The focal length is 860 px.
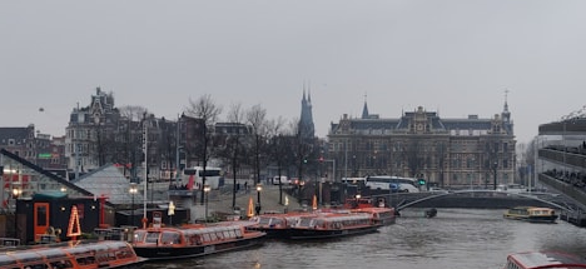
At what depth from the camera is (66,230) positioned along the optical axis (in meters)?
66.9

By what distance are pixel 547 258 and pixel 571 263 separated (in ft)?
9.65

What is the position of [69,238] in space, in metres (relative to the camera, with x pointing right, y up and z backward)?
(-16.70, -7.80, -65.01)

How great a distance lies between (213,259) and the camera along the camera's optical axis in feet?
220

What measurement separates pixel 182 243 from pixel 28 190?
17.9 m

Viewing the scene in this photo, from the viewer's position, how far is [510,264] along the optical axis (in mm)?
47894

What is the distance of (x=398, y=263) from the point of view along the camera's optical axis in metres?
64.7

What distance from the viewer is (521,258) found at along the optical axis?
149ft

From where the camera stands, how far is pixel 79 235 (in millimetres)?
64537

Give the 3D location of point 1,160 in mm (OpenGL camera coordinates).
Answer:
(-25031, -2286, -75191)

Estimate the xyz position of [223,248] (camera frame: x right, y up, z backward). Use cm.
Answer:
(-578, -955, -7205)

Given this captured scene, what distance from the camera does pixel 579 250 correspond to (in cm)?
7585

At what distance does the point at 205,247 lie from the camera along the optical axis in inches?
2726

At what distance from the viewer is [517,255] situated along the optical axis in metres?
47.3
